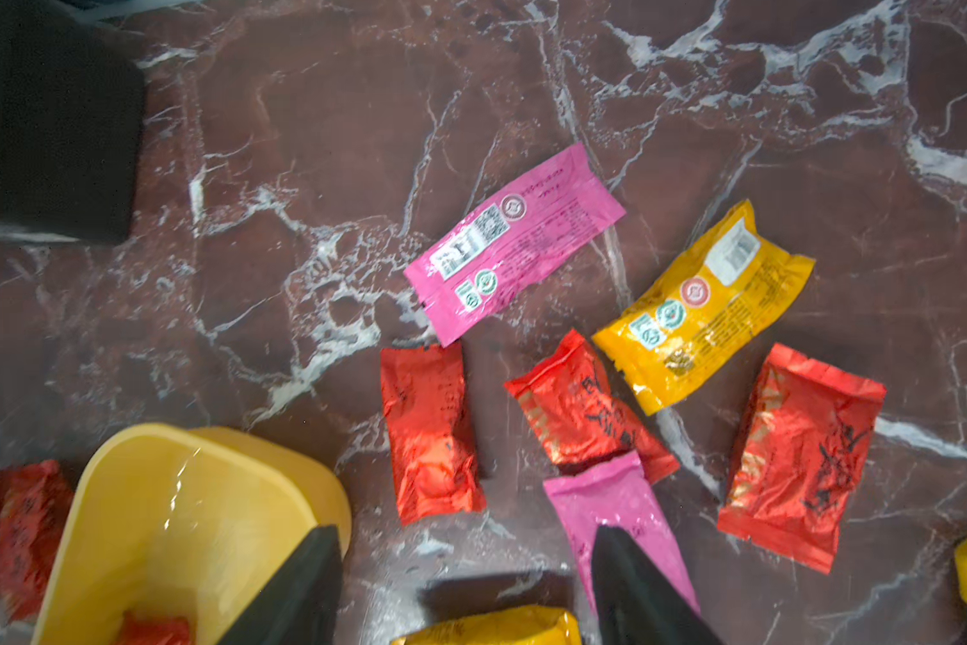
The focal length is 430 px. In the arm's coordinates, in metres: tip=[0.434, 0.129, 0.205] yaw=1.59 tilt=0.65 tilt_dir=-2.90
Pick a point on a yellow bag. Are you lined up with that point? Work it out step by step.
Yellow bag: pixel (732, 282)
Where the gripper would land if lowered vertically: (512, 436)
Error right in the image ≈ 0.122 m
Error up in the image ≈ 0.084 m
Image right, in the arm's axes = (cos(yaw), sin(yaw)) = (cos(1.59), sin(1.59)) = (-0.019, 1.000)
Image up, in the arm's axes = (-sin(yaw), cos(yaw)) = (-1.000, -0.019)
Move = error right × image right + error up × image up = 0.122 × (-0.019, 1.000) + 0.084 × (-1.000, -0.019) = (-0.086, 0.120) m
Goal = tip + move = (0.434, 0.129) + (-0.086, 0.120) = (0.348, 0.249) m
Length of the move = √((-0.086)² + 0.120²) = 0.148 m
Lined up (within 0.02 m)? 0.148 ≥ 0.02, so no
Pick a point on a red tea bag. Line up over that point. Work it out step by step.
Red tea bag: pixel (814, 408)
Where the gripper would land if lowered vertically: (512, 436)
Error right in the image ≈ 0.160 m
Error up in the image ≈ 0.022 m
Image right, in the arm's axes = (cos(yaw), sin(yaw)) = (cos(1.59), sin(1.59)) = (-0.019, 1.000)
Image up, in the arm's axes = (-sin(yaw), cos(yaw)) = (-1.000, -0.019)
Move = error right × image right + error up × image up = 0.160 × (-0.019, 1.000) + 0.022 × (-1.000, -0.019) = (-0.025, 0.160) m
Goal = tip + move = (0.434, 0.129) + (-0.025, 0.160) = (0.409, 0.289) m
Length of the move = √((-0.025)² + 0.160²) = 0.162 m
Lined up already (within 0.02 m)? 0.162 ≥ 0.02, so no
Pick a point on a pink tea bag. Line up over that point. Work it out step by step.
Pink tea bag: pixel (540, 218)
Where the gripper would land if lowered vertically: (512, 436)
Error right in the image ≈ 0.020 m
Error up in the image ≈ 0.125 m
Image right, in the arm's axes = (cos(yaw), sin(yaw)) = (cos(1.59), sin(1.59)) = (-0.019, 1.000)
Image up, in the arm's axes = (-sin(yaw), cos(yaw)) = (-1.000, -0.019)
Move = error right × image right + error up × image up = 0.020 × (-0.019, 1.000) + 0.125 × (-1.000, -0.019) = (-0.125, 0.018) m
Goal = tip + move = (0.434, 0.129) + (-0.125, 0.018) = (0.309, 0.147) m
Length of the move = √((-0.125)² + 0.018²) = 0.126 m
Lined up already (within 0.02 m)? 0.126 ≥ 0.02, so no
